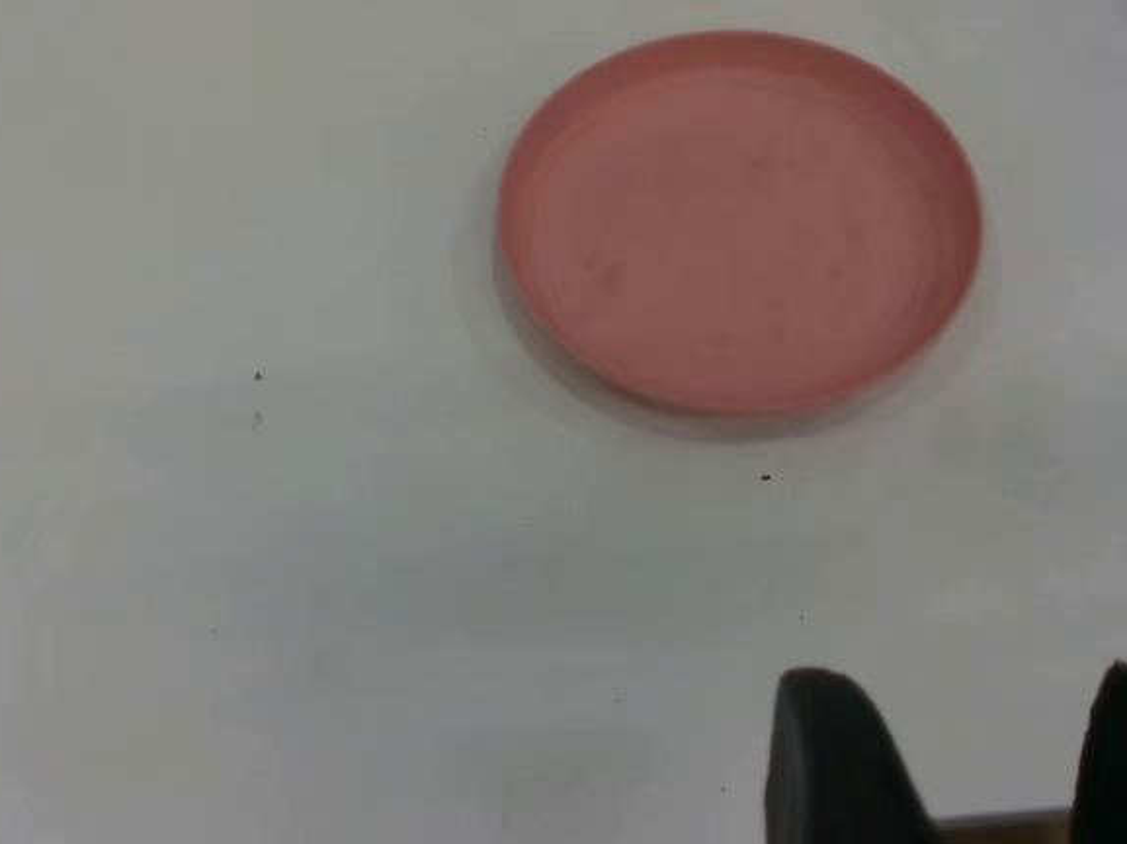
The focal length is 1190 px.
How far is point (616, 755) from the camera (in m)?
0.419
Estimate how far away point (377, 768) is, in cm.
41.7
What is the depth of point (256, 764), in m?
0.419
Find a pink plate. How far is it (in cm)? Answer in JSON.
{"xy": [743, 225], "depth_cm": 51.5}
